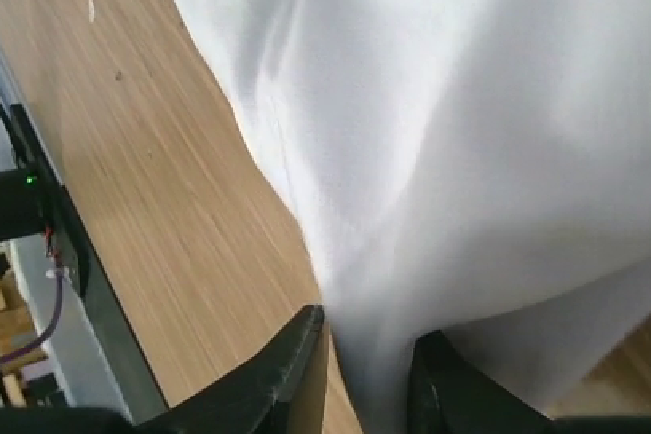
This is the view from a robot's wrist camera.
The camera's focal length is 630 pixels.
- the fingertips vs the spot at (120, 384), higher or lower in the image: higher
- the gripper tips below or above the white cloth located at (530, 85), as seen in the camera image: below
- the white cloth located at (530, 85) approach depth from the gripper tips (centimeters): 0.5
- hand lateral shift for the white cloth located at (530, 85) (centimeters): right: 2.9
